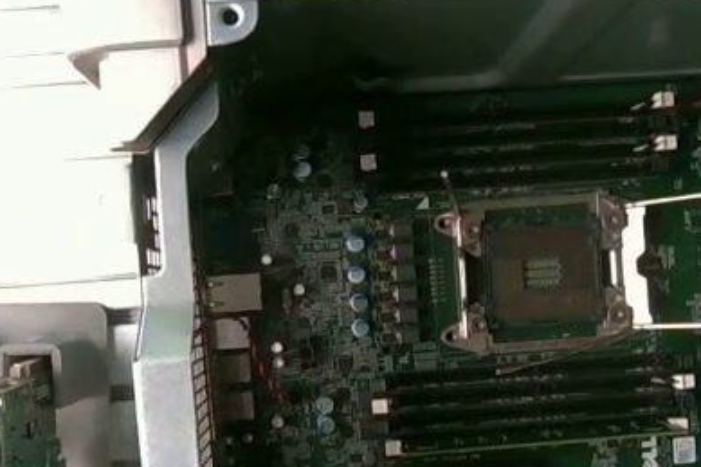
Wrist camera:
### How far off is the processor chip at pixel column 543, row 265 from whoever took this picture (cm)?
Somewhere near 35.0cm.

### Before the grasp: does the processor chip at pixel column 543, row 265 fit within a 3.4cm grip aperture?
No.

